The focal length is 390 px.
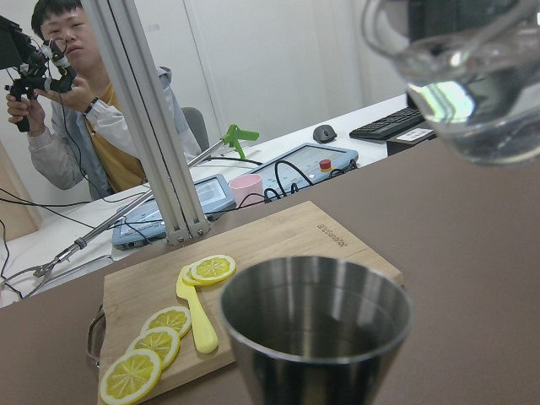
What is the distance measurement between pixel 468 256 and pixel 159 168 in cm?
42.7

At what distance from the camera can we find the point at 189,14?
2318 mm

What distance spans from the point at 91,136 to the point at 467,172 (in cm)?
110.6

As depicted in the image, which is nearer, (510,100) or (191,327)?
(510,100)

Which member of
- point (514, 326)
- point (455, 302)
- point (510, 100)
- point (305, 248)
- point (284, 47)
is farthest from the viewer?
point (284, 47)

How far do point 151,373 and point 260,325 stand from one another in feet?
0.797

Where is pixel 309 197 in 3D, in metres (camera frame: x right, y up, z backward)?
(0.067, 0.012, -0.680)

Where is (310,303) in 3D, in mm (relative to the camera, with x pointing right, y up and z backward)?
(18, -45, -179)

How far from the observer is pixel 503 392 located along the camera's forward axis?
0.300m

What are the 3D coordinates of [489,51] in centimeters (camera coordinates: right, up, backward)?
(6.7, 4.7, -11.9)

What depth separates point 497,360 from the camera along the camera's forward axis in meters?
0.326

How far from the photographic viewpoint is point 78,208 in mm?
1207

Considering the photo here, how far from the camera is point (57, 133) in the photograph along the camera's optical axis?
1282mm

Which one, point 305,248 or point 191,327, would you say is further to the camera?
point 305,248

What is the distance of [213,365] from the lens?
1.243 feet

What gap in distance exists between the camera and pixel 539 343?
0.331 meters

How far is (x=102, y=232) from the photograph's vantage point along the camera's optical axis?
39.09 inches

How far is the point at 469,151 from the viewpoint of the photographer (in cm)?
13.8

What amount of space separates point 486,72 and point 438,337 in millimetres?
302

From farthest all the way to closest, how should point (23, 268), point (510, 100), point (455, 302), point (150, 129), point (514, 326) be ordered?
point (23, 268) > point (150, 129) > point (455, 302) > point (514, 326) > point (510, 100)

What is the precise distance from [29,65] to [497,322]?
3.787ft

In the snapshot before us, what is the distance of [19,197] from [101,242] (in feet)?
1.132
